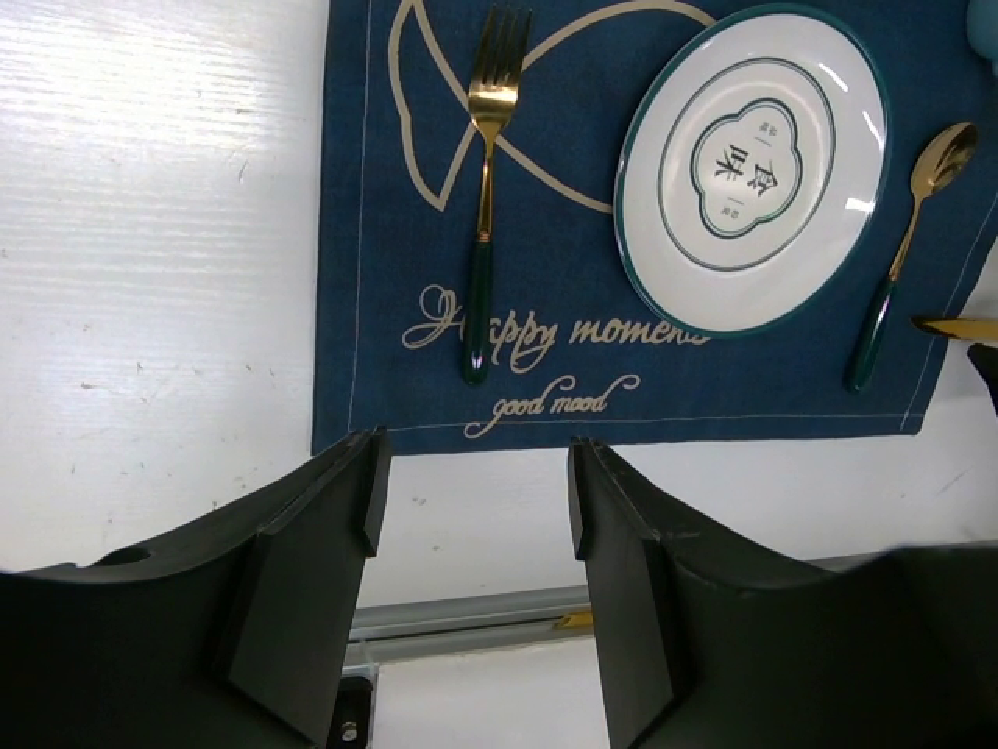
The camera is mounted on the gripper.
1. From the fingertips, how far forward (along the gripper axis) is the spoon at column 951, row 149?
The spoon at column 951, row 149 is 0.275 m ahead.
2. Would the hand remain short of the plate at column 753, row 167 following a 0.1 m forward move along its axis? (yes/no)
Yes.
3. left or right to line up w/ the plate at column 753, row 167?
It's right for the plate at column 753, row 167.
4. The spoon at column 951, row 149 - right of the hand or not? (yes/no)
Yes.
